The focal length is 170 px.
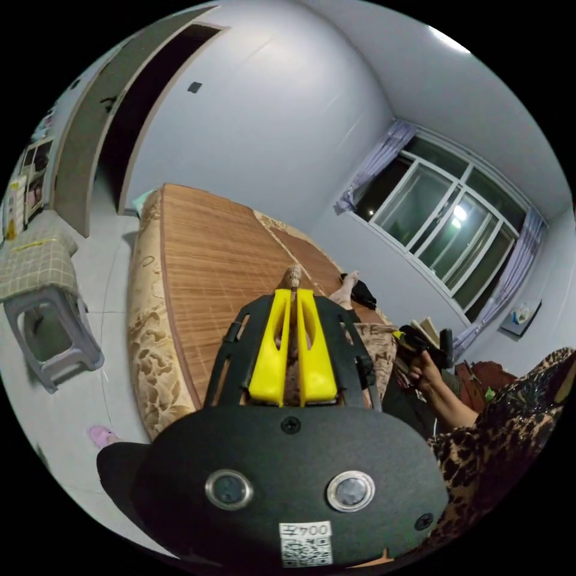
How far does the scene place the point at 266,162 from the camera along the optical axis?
66.88 inches

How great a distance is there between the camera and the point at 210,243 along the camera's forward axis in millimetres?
702

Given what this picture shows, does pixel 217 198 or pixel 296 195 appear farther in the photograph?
pixel 296 195

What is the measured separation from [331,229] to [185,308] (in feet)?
9.275

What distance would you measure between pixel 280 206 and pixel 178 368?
2.457 metres

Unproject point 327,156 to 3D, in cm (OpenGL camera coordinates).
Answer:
(53.4, 202.3, -201.0)

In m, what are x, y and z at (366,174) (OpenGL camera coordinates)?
(1.296, 2.039, -2.343)

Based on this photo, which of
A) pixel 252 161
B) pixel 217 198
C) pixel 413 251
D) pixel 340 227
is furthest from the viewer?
pixel 340 227

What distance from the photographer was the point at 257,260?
86.1 cm

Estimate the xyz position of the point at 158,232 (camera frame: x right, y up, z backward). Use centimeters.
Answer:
(-53.6, 24.2, -52.9)

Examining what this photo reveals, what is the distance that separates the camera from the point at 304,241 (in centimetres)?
181.0

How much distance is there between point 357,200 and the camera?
8.610 feet

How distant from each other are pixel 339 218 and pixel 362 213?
42.5 cm

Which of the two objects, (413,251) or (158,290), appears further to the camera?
(413,251)

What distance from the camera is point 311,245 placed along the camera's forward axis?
6.188 feet

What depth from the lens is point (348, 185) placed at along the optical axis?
2584mm

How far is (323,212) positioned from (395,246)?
1400 mm

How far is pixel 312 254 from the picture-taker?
1.606 metres

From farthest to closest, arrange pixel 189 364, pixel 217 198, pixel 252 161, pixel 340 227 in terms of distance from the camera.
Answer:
pixel 340 227 > pixel 252 161 > pixel 217 198 > pixel 189 364

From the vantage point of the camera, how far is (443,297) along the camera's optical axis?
1.786 m

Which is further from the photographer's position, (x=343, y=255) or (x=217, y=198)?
(x=343, y=255)

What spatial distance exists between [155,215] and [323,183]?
2532mm

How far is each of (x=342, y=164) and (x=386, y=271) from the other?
1.875 meters
